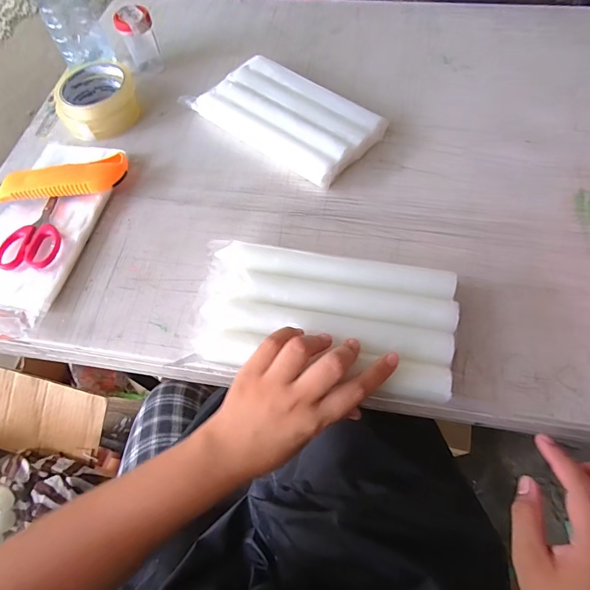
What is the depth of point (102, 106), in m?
0.461
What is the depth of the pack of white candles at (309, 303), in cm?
33.2
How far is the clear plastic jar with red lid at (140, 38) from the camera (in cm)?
49.9
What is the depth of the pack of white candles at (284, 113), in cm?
45.9
